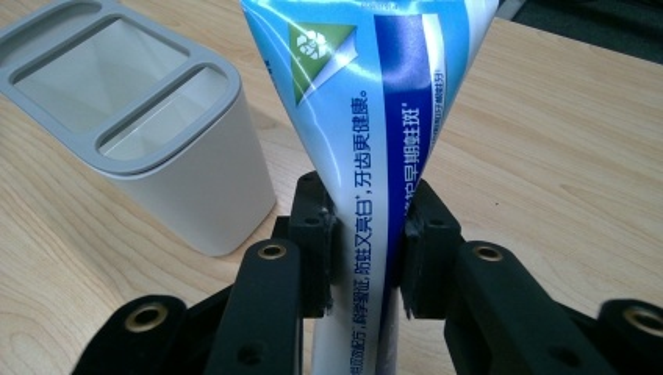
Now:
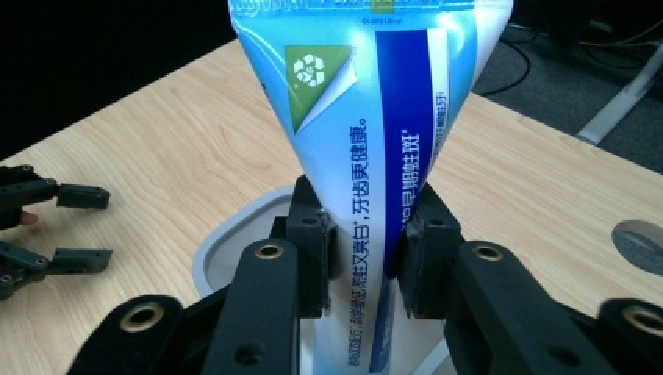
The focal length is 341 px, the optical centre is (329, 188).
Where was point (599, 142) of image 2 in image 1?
hidden
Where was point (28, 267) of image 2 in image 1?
moved
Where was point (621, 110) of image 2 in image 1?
[507, 15]
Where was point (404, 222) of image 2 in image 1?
on the gripper
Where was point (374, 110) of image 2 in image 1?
moved
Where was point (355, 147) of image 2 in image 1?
moved
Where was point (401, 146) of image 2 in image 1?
moved
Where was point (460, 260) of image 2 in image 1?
on the gripper
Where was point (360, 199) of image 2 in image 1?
moved
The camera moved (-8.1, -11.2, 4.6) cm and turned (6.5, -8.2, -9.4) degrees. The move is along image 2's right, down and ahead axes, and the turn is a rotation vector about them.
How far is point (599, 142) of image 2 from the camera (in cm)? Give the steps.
In image 1: hidden, so can't triangulate
Depth by eye: about 117.4 cm
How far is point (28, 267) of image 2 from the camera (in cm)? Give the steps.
In image 1: it moved, so can't triangulate
Depth by eye: about 24.7 cm
